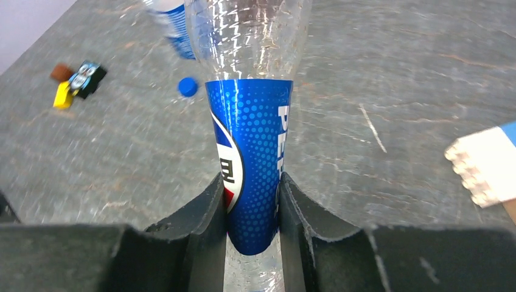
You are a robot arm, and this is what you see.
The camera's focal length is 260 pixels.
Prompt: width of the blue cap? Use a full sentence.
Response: The estimated width of the blue cap is 3.0 cm.

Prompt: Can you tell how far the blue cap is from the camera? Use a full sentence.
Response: From the viewpoint of this photo, the blue cap is 40.2 cm away.

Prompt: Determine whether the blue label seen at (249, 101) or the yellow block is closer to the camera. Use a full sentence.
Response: For the blue label seen at (249, 101) versus the yellow block, closer to the camera is the blue label.

